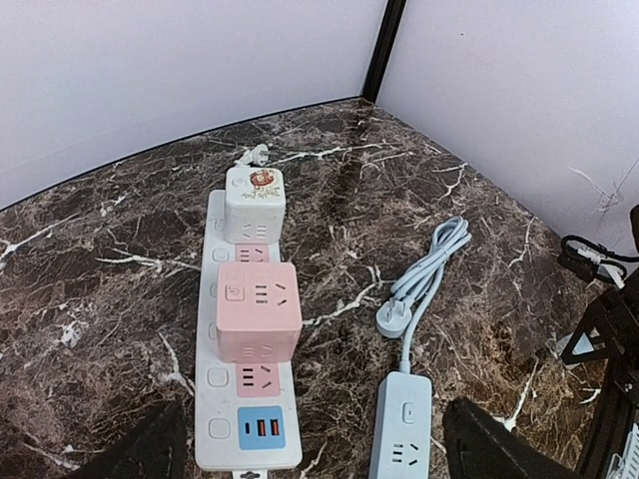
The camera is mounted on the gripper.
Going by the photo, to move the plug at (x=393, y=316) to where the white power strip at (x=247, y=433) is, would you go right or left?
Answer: left
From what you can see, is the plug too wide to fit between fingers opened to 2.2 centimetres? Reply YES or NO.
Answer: YES
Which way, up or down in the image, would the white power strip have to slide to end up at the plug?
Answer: up
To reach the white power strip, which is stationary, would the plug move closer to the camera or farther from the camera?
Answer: closer
